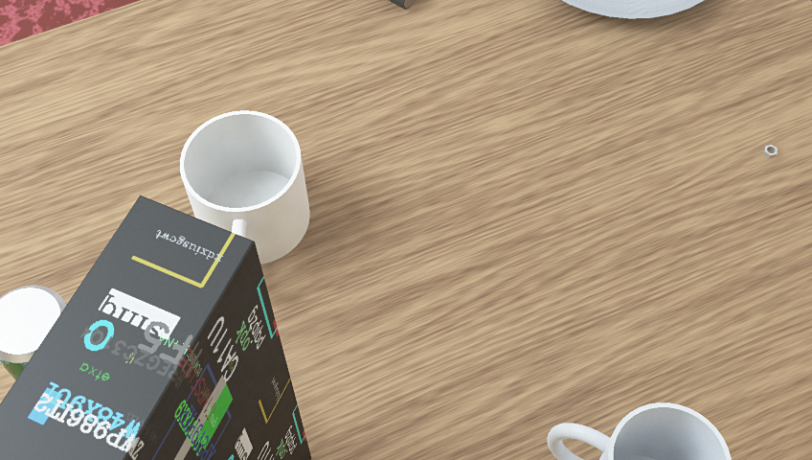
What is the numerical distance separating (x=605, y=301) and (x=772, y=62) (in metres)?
0.28

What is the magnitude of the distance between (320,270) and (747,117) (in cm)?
38.5

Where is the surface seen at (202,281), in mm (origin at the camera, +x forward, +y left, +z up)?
(458, 89, -22)

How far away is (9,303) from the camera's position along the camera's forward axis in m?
0.66

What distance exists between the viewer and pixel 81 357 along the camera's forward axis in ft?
1.45

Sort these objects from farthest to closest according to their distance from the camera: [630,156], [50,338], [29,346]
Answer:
[630,156] → [29,346] → [50,338]

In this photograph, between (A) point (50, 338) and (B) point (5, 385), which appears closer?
(A) point (50, 338)

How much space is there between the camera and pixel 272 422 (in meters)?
0.61

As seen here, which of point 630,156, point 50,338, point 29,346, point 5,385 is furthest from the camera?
point 630,156

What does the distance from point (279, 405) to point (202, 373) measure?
0.487ft

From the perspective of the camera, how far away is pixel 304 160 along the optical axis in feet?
2.85

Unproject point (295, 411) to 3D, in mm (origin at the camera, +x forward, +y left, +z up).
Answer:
(651, 69, -112)

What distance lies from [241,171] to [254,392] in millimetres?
337

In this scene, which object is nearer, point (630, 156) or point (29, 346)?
point (29, 346)

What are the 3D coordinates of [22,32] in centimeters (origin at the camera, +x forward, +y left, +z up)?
(187.0, 68.2, 35.2)

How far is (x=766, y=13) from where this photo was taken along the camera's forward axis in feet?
3.10

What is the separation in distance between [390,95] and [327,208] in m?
0.12

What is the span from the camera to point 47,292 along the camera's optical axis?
2.168 feet

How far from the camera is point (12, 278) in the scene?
0.82 metres

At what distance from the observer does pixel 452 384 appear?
772 millimetres

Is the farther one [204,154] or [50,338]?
[204,154]

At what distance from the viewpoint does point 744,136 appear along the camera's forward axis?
881 millimetres

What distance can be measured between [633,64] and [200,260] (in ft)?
1.84
